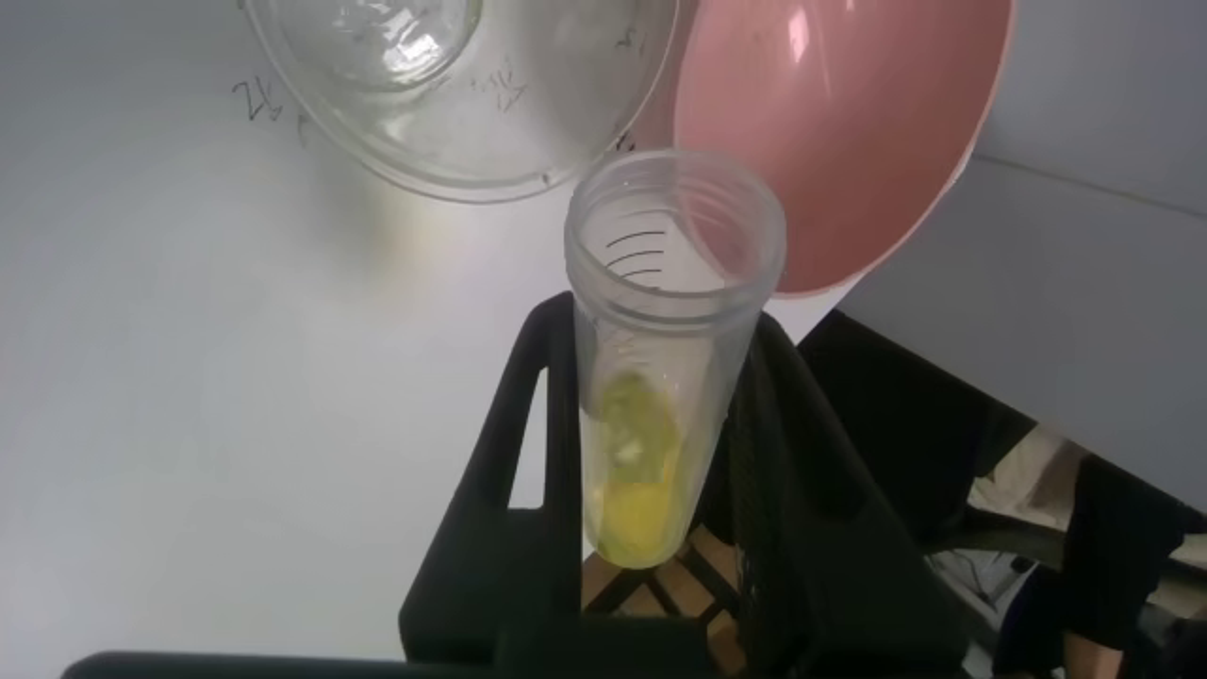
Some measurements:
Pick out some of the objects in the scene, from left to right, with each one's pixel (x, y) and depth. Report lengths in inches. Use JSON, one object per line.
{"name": "clear glass bowl", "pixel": [461, 100], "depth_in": 8.4}
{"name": "pink plastic bowl", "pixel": [859, 115], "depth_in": 10.5}

